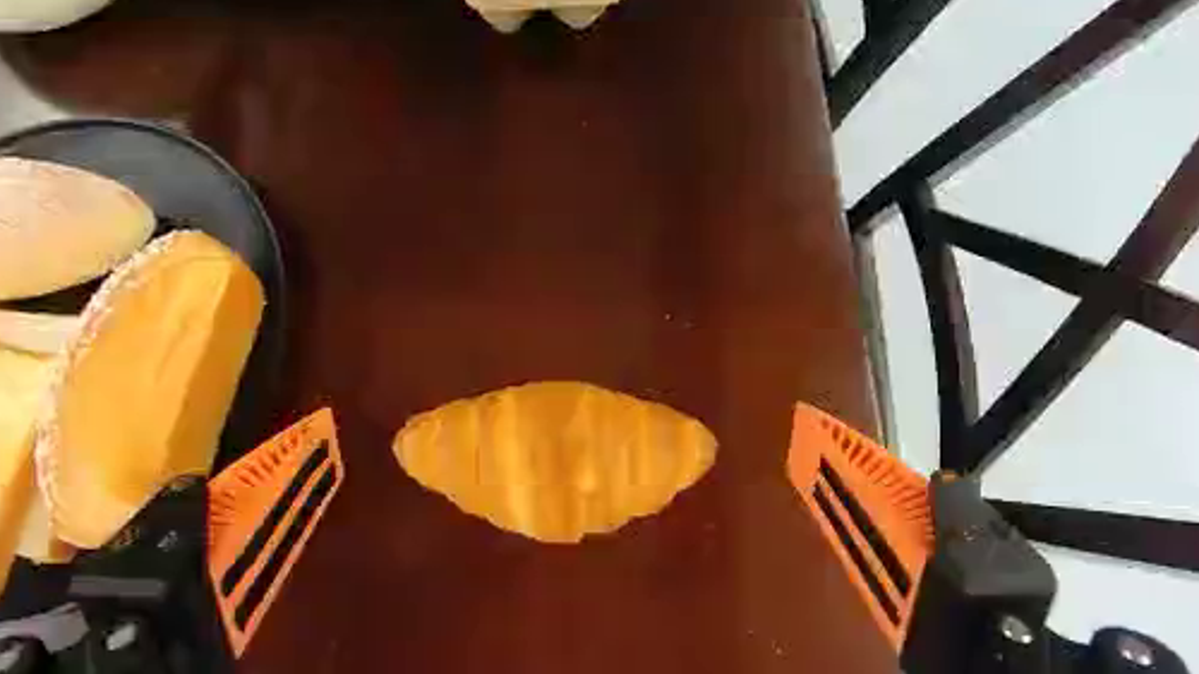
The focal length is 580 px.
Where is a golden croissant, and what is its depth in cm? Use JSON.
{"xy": [555, 461], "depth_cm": 23.8}
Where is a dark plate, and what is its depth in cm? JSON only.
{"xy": [171, 171], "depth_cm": 32.4}
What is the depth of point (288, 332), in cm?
30.5
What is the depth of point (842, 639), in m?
0.26
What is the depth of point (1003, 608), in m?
0.10
